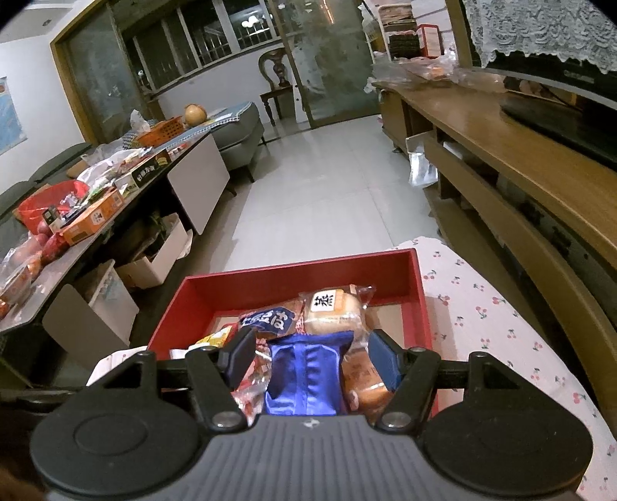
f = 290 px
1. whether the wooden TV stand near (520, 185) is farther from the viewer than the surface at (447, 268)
Nope
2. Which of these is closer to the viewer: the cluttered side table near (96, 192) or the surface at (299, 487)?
The surface at (299, 487), I think.
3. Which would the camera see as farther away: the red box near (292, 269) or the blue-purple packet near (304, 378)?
The red box is farther.
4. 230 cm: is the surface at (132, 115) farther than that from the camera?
Nope
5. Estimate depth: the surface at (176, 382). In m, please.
The camera is 0.081 m from the surface at (176, 382).
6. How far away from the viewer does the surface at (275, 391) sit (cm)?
About 23.0 cm from the camera.
